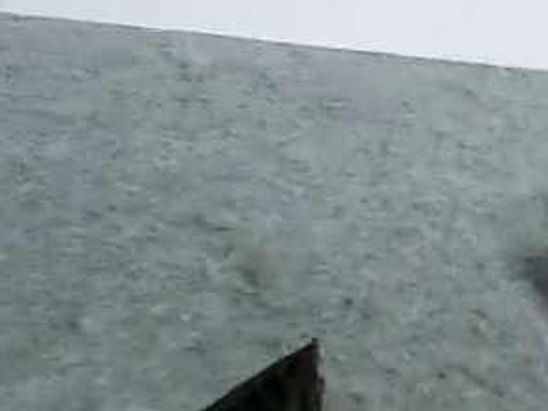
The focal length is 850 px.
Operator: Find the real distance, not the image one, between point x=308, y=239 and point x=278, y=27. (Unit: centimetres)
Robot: 16.5
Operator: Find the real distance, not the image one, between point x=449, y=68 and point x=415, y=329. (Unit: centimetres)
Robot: 23.2
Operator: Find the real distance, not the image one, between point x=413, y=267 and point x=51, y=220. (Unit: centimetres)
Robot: 13.0
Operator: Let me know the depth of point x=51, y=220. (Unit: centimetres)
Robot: 29.5
